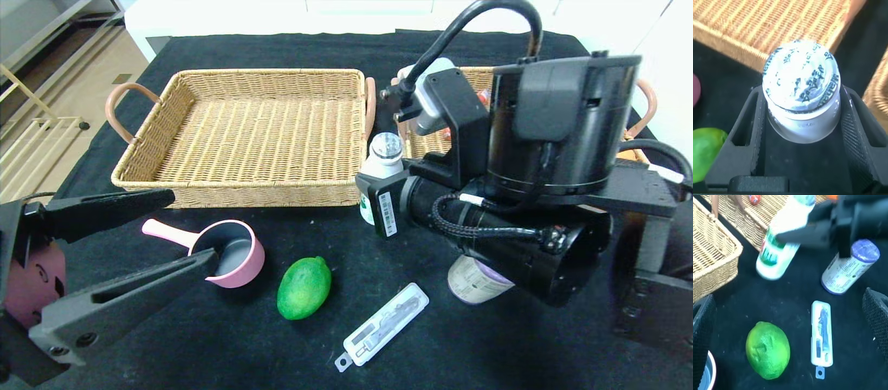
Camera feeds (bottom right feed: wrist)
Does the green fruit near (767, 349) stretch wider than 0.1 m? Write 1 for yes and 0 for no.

0

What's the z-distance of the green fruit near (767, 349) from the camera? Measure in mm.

273 mm from the camera.

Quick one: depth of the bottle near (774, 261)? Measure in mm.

The depth is 304 mm.

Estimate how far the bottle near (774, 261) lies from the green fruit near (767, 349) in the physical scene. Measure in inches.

~5.1 in

